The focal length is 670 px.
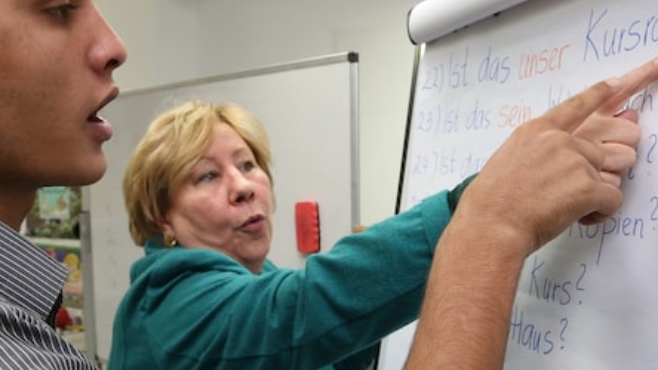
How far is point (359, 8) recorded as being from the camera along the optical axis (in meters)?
3.09

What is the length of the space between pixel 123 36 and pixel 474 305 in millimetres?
3210

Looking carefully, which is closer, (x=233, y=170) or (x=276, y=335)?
(x=276, y=335)

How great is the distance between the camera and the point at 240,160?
50.5 inches

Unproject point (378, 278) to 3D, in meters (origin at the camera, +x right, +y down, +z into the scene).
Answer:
(0.06, 0.11, 0.83)

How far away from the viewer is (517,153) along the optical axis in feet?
2.24

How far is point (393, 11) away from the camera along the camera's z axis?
3.01 metres

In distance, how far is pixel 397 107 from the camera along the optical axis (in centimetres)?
298

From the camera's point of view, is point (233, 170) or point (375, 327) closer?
point (375, 327)

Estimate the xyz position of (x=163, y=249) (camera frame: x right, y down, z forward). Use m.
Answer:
(-0.28, 0.11, 1.12)

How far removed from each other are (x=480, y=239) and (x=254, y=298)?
0.37 m

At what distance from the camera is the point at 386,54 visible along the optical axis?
3.02m

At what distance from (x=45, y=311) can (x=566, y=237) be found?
22.0 inches

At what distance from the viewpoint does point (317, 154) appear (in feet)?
8.06

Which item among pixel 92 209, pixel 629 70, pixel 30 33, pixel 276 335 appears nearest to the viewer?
pixel 30 33

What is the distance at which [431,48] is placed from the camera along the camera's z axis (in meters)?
1.11

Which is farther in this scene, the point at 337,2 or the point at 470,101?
the point at 337,2

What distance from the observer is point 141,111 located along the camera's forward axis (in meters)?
2.91

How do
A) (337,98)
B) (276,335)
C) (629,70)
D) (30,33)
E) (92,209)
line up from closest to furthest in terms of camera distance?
(30,33) → (629,70) → (276,335) → (337,98) → (92,209)

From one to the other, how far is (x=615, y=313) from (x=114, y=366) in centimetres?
77

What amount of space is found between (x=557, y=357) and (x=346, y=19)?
8.37ft

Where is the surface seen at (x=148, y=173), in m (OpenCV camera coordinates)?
(-0.34, -0.02, 1.23)

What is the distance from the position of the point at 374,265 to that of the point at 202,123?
55cm
